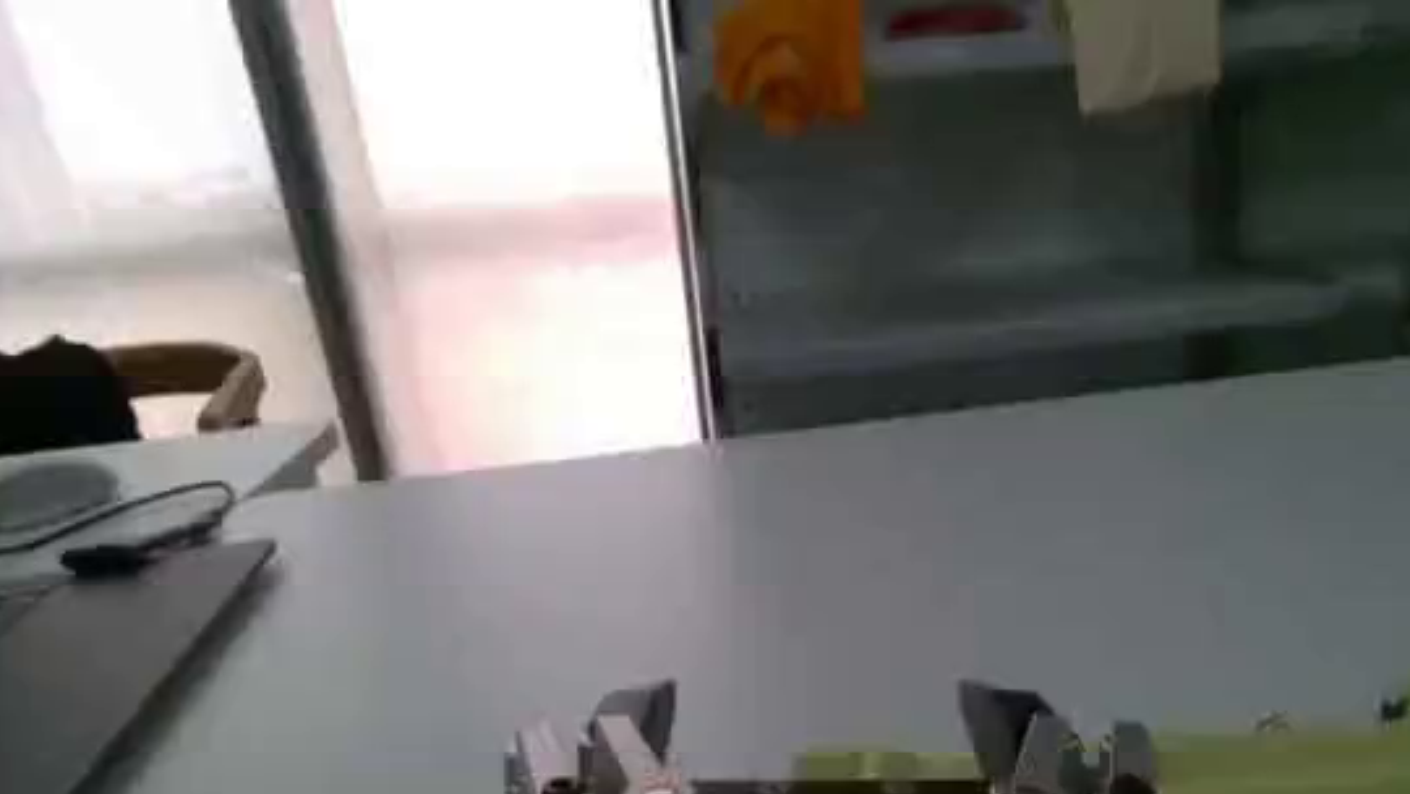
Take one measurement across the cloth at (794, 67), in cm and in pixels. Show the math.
Real size ≈ 17.7 cm
Edge pixels: (716, 67), (862, 67)
Size in pixels = 862 - 716 = 146 px
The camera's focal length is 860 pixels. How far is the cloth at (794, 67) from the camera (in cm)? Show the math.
Depth = focal length * real size / size in pixels = 860 * 17.7 / 146 = 104.3 cm
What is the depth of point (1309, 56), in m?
1.345
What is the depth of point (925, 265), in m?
1.506
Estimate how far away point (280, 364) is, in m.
1.698
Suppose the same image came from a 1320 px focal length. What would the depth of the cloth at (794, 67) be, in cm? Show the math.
Depth = focal length * real size / size in pixels = 1320 * 17.7 / 146 = 160.0 cm
